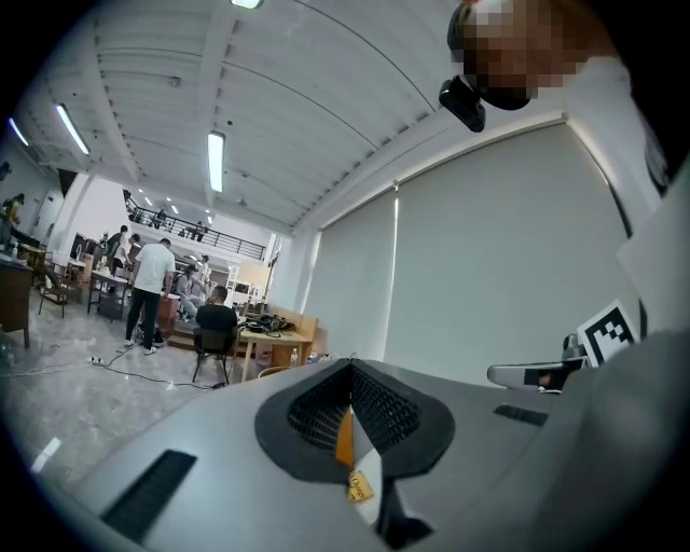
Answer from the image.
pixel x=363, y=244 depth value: 73 in
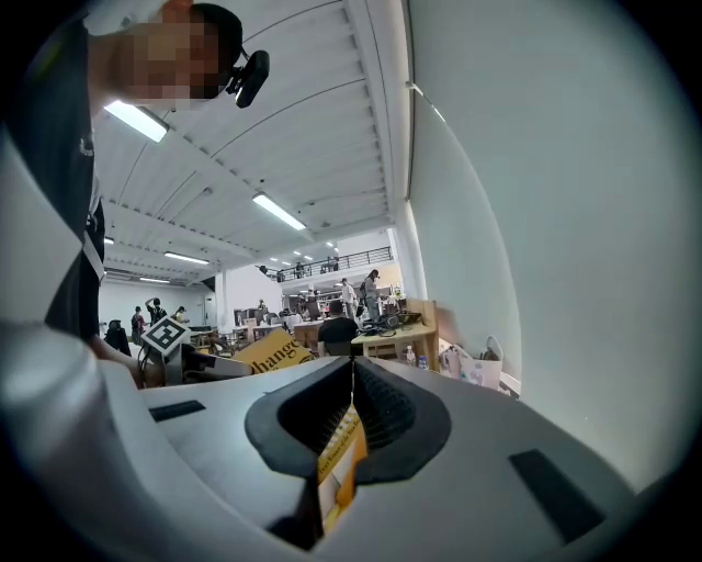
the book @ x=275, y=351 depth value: 11 in
